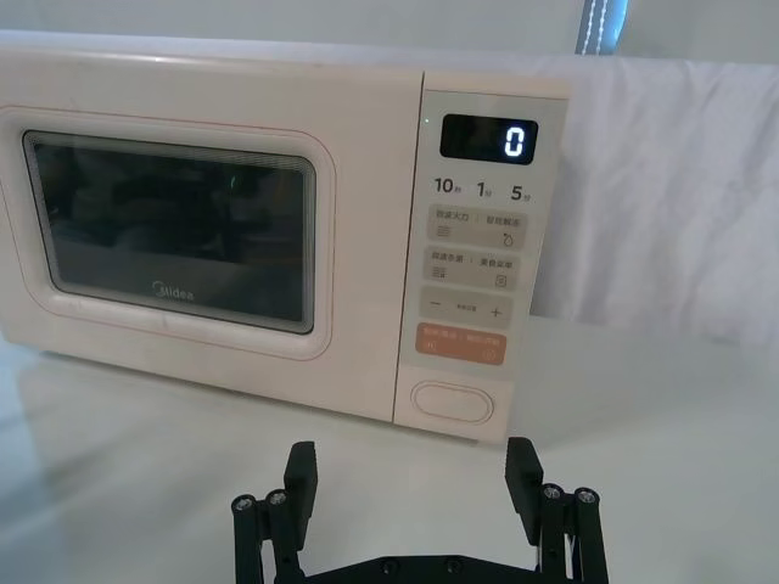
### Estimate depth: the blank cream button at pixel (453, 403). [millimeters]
339 mm.

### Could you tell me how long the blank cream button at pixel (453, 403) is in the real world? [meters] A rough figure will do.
I'd guess 0.06 m.

